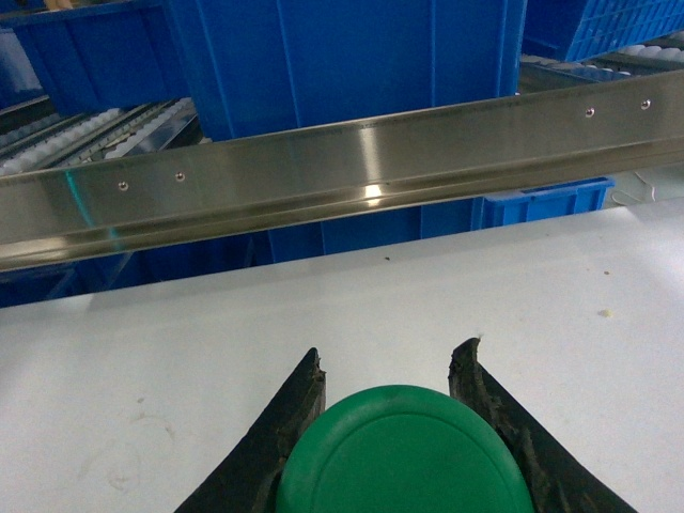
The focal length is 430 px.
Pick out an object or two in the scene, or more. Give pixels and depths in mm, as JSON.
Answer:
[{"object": "green button", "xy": [405, 454], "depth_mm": 66}]

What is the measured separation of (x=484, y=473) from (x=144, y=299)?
0.517 m

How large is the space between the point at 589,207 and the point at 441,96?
0.772m

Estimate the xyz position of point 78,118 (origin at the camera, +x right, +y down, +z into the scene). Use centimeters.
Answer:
(-52.7, -28.9, 84.3)

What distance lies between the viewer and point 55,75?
0.810 metres

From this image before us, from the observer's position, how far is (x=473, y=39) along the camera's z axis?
0.391 meters

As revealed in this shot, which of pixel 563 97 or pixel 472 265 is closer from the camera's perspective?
pixel 563 97

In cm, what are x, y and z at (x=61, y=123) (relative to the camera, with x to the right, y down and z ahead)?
(-54.7, -27.2, 82.3)

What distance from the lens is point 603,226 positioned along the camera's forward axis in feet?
1.712

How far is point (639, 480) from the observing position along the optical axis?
0.305 meters

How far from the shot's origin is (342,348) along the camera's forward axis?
16.64 inches

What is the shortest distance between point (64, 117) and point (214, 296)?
63.9 cm

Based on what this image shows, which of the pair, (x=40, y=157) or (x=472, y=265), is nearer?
(x=472, y=265)

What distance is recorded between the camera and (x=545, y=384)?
1.212ft

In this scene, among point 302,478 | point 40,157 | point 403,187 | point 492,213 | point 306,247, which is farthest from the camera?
point 492,213

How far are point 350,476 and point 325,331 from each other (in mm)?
380

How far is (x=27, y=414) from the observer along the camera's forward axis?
40.7 cm

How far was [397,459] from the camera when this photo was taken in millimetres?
65
